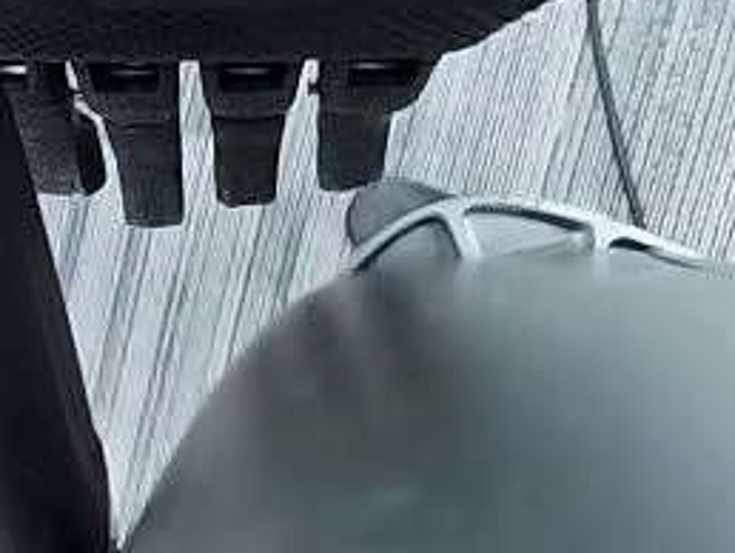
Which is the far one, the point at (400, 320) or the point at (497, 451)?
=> The point at (400, 320)
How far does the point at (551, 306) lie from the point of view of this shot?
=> 3.8 in
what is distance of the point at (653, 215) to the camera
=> 21.4 in
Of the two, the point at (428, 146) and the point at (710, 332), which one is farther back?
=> The point at (428, 146)
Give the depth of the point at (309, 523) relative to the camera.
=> 2.6 in
